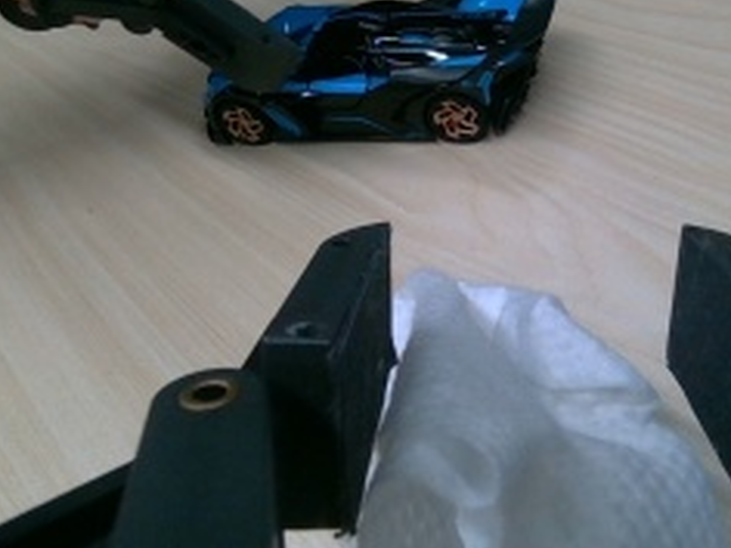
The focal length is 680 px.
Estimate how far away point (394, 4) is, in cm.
26.4
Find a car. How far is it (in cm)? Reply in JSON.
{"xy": [416, 72], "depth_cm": 23.6}
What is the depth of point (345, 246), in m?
0.096
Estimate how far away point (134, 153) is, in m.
0.288
